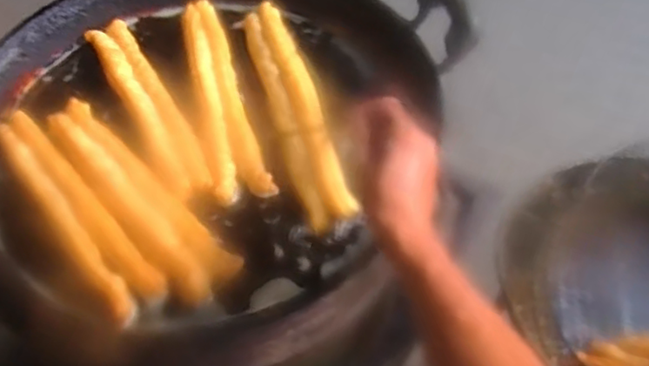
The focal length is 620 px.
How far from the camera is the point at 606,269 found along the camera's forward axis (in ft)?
2.952

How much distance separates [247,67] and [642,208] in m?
0.592

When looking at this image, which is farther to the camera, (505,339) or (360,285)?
(360,285)

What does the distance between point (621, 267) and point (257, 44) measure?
1.989ft

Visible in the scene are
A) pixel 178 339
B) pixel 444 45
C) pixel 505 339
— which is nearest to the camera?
pixel 505 339

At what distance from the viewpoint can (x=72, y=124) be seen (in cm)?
79.3

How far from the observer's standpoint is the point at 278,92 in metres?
0.840

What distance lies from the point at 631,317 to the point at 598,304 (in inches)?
1.69

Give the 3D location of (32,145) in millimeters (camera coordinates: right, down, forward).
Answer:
(-370, -48, 757)

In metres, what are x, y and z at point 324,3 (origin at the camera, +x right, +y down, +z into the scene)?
(-0.002, -0.284, 0.982)

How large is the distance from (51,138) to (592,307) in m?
0.774

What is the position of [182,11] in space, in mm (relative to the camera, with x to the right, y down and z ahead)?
(-230, -276, 981)

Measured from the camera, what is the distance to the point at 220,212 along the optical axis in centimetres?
71.9

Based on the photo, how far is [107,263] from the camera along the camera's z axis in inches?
26.54

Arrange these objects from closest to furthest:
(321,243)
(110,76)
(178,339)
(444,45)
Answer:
(178,339) < (321,243) < (444,45) < (110,76)

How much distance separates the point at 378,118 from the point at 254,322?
0.862ft

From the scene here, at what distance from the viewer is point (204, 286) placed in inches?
25.19

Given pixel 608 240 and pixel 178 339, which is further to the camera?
pixel 608 240

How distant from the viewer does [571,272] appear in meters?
0.897

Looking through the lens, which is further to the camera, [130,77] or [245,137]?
[130,77]

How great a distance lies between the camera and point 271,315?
2.197 ft

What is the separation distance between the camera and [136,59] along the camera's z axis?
0.882 meters

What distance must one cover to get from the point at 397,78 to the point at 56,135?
501 millimetres
